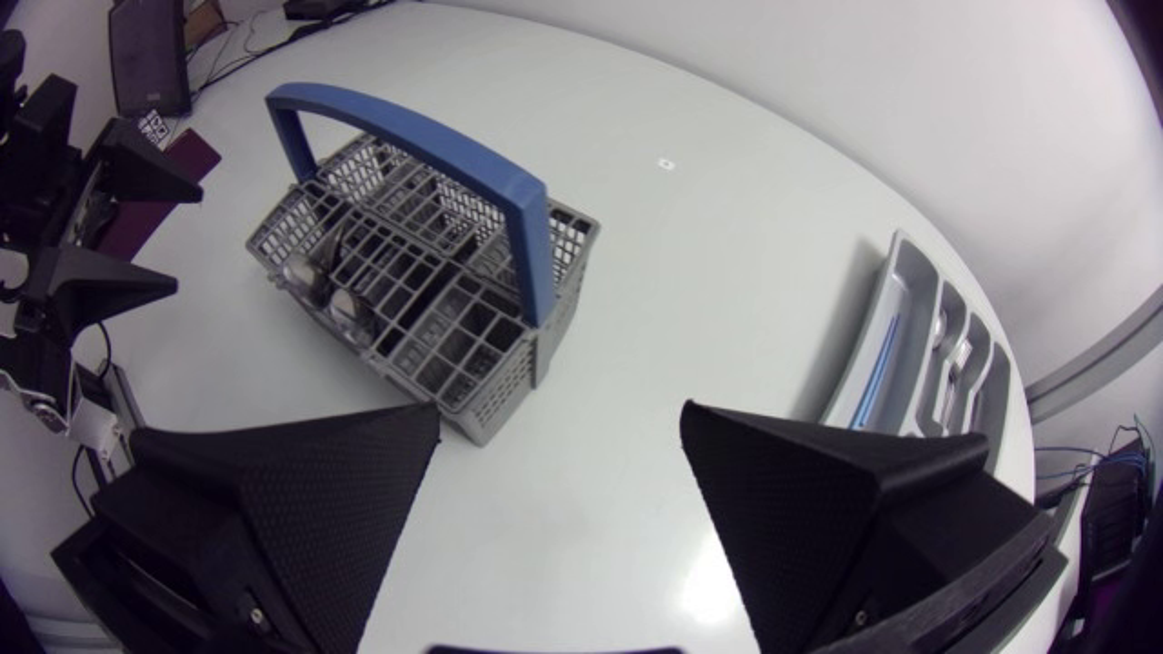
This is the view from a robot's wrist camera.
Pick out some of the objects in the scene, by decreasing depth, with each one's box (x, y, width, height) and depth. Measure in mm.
gray dishwasher cutlery basket: [247, 84, 353, 361]; 238 mm
metal spoon: [327, 287, 46, 60]; 195 mm

